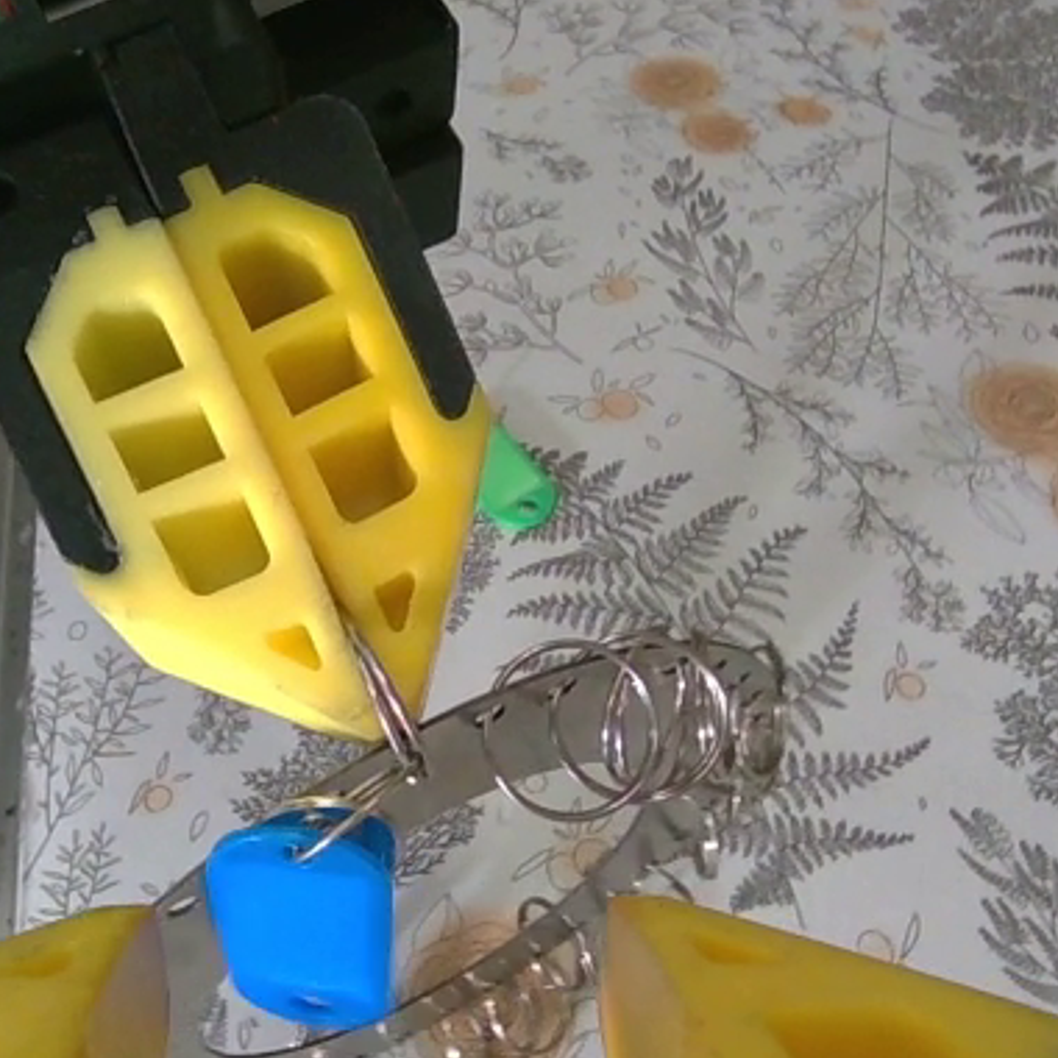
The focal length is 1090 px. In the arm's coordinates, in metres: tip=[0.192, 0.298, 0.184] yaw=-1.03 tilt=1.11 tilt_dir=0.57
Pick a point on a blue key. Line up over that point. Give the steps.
Blue key: pixel (302, 928)
Where the gripper would land: below the image
Error right in the image: about -0.012 m
Error up in the image: about 0.015 m
Image right, in the arm's axes = (cos(yaw), sin(yaw)) = (cos(-1.03), sin(-1.03)) = (0.515, -0.857)
Image up, in the arm's axes = (-sin(yaw), cos(yaw)) = (0.857, 0.515)
Move = error right * image right + error up * image up = -0.012 * (0.515, -0.857) + 0.015 * (0.857, 0.515) = (0.007, 0.018) m
Target = tip + move = (0.192, 0.298) + (0.007, 0.018) = (0.199, 0.316) m
Length of the move = sqrt(0.007^2 + 0.018^2) = 0.019 m
Already lined up (within 0.02 m)? 0.019 < 0.02, so yes
